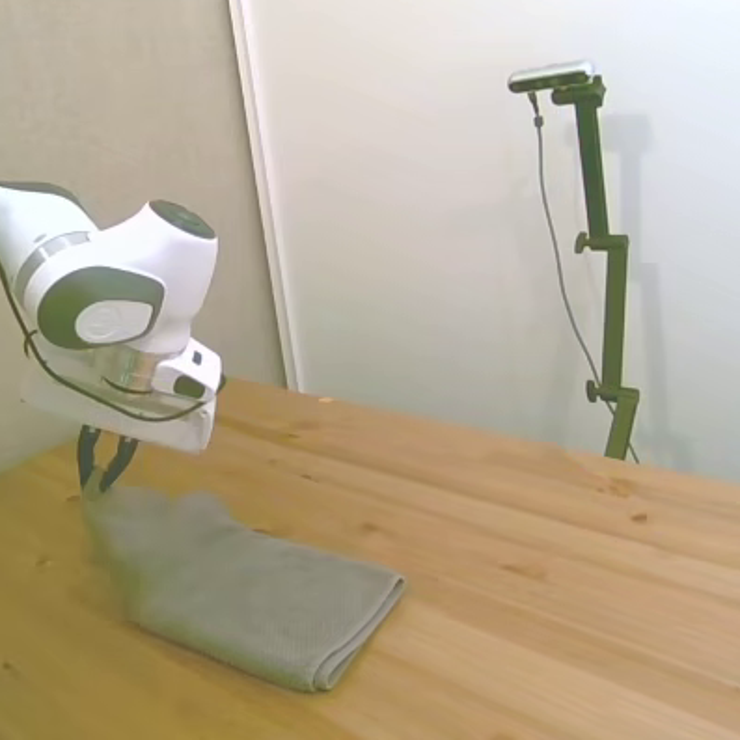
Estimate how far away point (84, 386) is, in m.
0.742
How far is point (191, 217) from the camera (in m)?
0.685
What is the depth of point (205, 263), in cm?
67.8
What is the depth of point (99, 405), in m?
0.750
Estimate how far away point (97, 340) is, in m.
0.627
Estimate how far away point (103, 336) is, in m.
0.628
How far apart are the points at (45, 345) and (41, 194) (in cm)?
15.6
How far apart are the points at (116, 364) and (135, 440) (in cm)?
11.8
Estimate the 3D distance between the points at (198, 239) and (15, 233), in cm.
15.8
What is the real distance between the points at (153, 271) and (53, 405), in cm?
21.0
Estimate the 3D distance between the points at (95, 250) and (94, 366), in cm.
16.1
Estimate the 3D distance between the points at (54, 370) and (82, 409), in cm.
5.2
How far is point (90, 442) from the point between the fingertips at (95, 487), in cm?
7.1
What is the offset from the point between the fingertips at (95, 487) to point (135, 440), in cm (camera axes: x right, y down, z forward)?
5.4, -6.0, -3.9
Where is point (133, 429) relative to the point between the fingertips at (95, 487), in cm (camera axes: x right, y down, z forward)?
5.6, -7.5, -5.5
